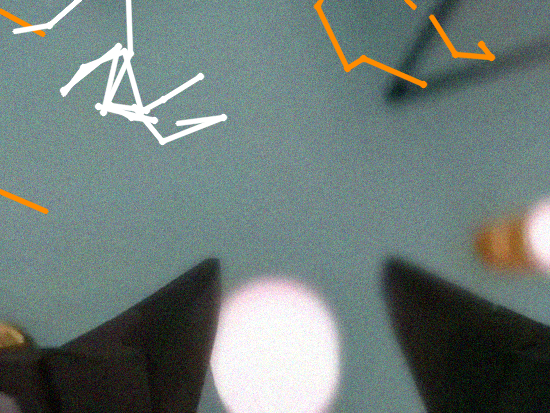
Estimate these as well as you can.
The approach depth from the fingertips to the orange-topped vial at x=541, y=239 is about 10.7cm.
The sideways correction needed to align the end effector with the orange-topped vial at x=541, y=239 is 15.7cm to the right.
